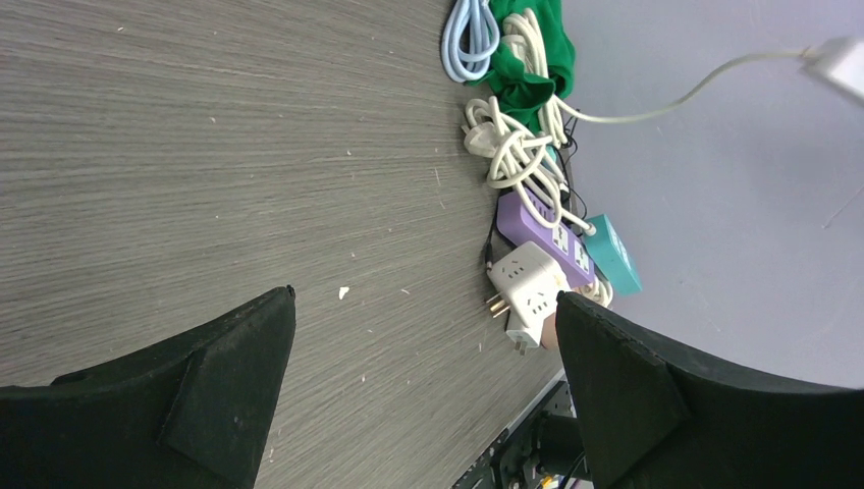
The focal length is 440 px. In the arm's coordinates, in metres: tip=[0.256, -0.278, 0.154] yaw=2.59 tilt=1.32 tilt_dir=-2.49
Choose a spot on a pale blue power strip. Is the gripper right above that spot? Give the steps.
Pale blue power strip: pixel (607, 252)
Where the gripper would land: (213, 320)
Offset right in the picture ≈ 0.432 m
Offset up in the picture ≈ 0.111 m
Picture right, in the arm's axes = (cos(yaw), sin(yaw)) = (cos(2.59), sin(2.59)) = (-0.852, 0.524)
Picture up, in the arm's axes = (-sin(yaw), cos(yaw)) = (-0.524, -0.852)
Move = offset right * picture right + offset up * picture up = 0.432 * (-0.852, 0.524) + 0.111 * (-0.524, -0.852) = (-0.426, 0.132) m
Target = tip + move = (0.256, -0.278) + (-0.426, 0.132) = (-0.170, -0.146) m
Length of the move = sqrt((-0.426)^2 + 0.132^2) = 0.446 m
Lined up (within 0.02 m)? 0.446 >= 0.02, so no
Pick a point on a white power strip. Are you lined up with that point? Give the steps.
White power strip: pixel (526, 275)
Where the gripper would land: (213, 320)
Offset right in the picture ≈ 0.263 m
Offset up in the picture ≈ 0.059 m
Picture right, in the arm's axes = (cos(yaw), sin(yaw)) = (cos(2.59), sin(2.59)) = (-0.852, 0.524)
Picture up, in the arm's axes = (-sin(yaw), cos(yaw)) = (-0.524, -0.852)
Move = offset right * picture right + offset up * picture up = 0.263 * (-0.852, 0.524) + 0.059 * (-0.524, -0.852) = (-0.255, 0.088) m
Target = tip + move = (0.256, -0.278) + (-0.255, 0.088) = (0.001, -0.190) m
Length of the move = sqrt((-0.255)^2 + 0.088^2) = 0.270 m
Lined up (within 0.02 m)? 0.270 >= 0.02, so no
